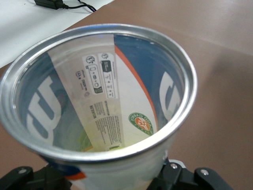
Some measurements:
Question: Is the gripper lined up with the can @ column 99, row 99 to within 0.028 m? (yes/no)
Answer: no

